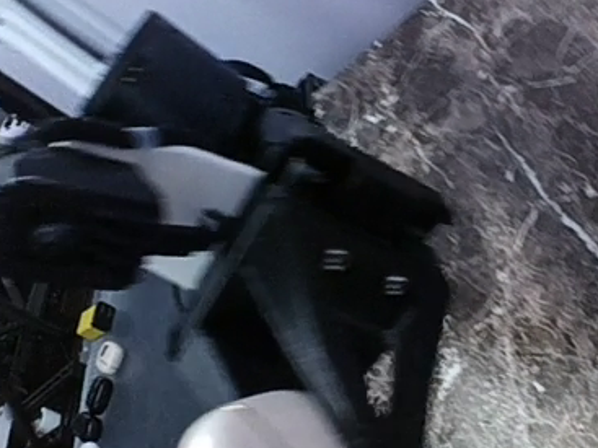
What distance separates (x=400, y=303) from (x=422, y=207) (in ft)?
0.117

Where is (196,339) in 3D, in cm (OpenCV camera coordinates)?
(-3.3, 3.7, 17.4)

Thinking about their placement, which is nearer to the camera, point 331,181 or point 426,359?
point 426,359

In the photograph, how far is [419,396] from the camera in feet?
0.430

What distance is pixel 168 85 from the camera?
0.216 m

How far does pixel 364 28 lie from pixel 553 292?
46.6 cm

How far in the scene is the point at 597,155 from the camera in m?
0.340

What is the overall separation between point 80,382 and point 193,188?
29.02 inches

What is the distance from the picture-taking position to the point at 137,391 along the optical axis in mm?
644

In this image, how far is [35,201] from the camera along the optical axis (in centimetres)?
13.3

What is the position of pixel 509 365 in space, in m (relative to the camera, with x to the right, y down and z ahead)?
(0.129, 0.088, 0.321)

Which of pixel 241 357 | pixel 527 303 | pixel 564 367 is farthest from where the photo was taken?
pixel 527 303

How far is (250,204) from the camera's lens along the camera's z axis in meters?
0.180

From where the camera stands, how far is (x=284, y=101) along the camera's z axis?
11.01 inches

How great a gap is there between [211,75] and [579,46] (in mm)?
322

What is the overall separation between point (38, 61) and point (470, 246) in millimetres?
312

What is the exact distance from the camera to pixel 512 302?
34.1 centimetres

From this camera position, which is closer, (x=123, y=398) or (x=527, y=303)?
(x=527, y=303)

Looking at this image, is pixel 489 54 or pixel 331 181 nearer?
pixel 331 181

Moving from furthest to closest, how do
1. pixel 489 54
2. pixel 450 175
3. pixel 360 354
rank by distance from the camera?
pixel 489 54
pixel 450 175
pixel 360 354

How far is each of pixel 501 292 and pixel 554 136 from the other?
12.5 centimetres

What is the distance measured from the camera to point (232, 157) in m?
0.236

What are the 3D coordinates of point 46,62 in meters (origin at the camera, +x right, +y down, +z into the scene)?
(-0.145, -0.090, 0.288)
